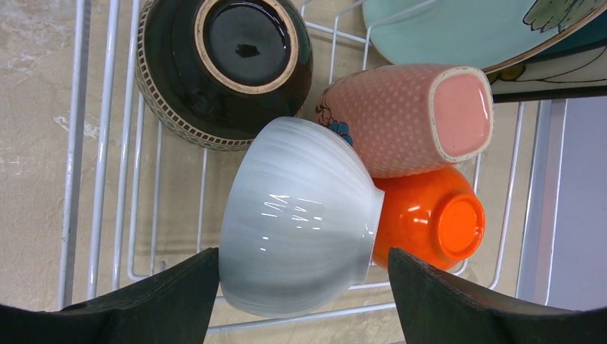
<question>Suppose the left side of the image were blacked out. Would the salmon-pink mug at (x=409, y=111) be hidden?</question>
<answer>no</answer>
<question>To grab the salmon-pink mug, should the operator jog the gripper to the right or left, as seen in the camera image?</question>
<answer>right</answer>
